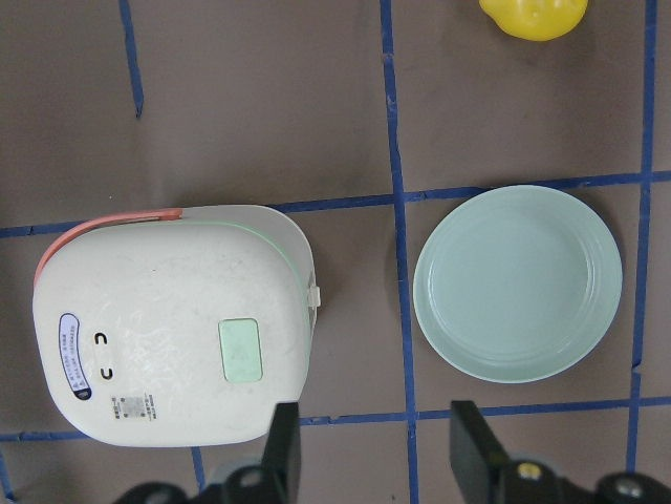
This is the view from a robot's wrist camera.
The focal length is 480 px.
From where the camera stands, is the surface at (22, 330) or the surface at (195, 239) closer?

the surface at (195, 239)

What's the straight distance from the surface at (203, 429) over to the surface at (404, 58)? Measure in m. Round it.

0.36 m

Which is nearer in depth, the surface at (494, 80) or the surface at (457, 455)?

the surface at (457, 455)

